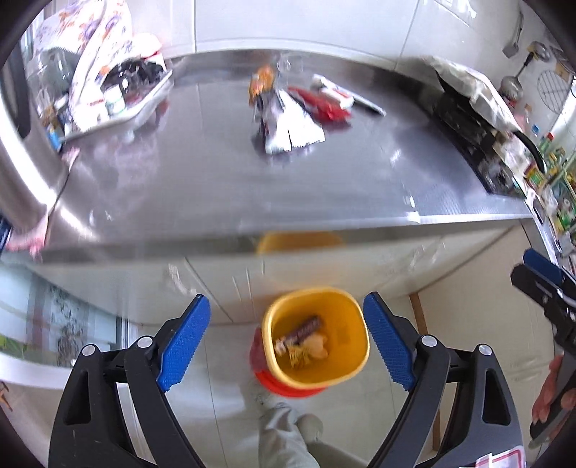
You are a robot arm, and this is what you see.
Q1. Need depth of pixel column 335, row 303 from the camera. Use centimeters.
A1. 52 cm

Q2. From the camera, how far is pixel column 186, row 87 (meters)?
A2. 0.36 m

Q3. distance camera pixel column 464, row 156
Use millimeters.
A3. 354 mm

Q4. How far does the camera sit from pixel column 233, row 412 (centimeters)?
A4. 66 cm

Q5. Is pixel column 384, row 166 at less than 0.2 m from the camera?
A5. No

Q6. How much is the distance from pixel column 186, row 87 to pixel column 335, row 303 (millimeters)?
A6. 609 mm

